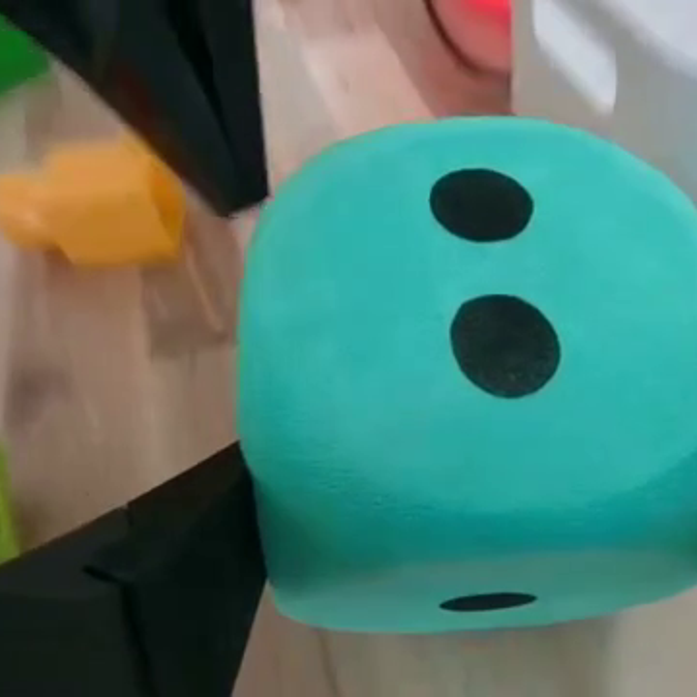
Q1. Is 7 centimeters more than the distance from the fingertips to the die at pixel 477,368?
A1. Yep

